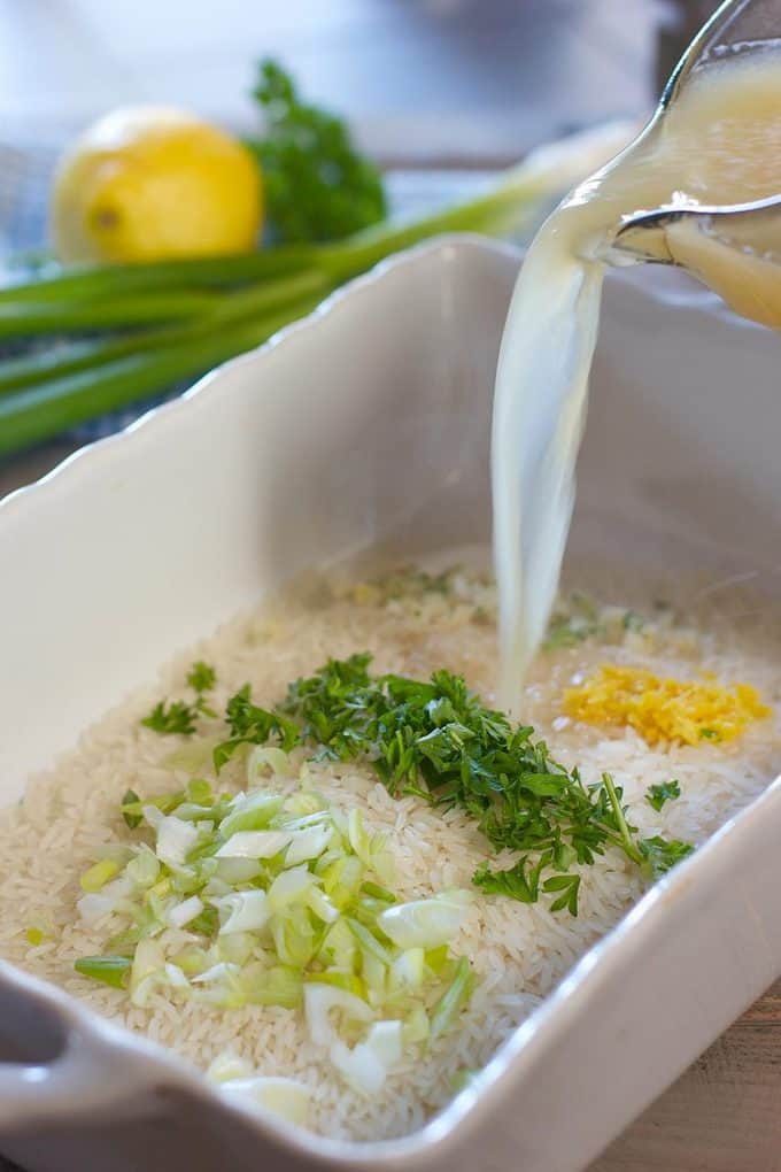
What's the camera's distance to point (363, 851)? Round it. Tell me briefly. Close to 65 cm.
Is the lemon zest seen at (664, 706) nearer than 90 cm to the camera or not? yes
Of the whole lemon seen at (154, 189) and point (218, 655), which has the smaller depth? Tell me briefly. Point (218, 655), by the look of it.
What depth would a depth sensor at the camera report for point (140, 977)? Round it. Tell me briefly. Roughly 64 cm from the viewpoint.
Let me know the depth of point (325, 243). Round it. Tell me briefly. 104 cm.
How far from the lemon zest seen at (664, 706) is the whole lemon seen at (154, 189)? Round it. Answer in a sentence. They're about 36 cm apart.
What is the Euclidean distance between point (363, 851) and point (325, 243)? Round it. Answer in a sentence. The distance is about 44 cm.
